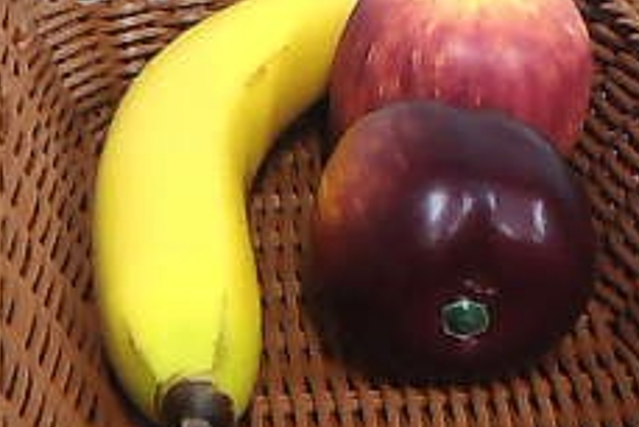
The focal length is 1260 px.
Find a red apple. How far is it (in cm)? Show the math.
Pixel: (467, 29)
Edges: (341, 39), (589, 54)
Size in the image = √((589 − 341)² + (54 − 39)²) = 248 px
Actual size ≈ 6.4 cm
Distance = focal length × actual size / size in the image = 1260 × 6.4 / 248 = 32.5 cm
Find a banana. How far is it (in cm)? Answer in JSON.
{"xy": [196, 126], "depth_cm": 32.0}
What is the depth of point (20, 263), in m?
0.269
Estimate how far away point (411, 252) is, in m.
0.274
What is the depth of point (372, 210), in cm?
28.0
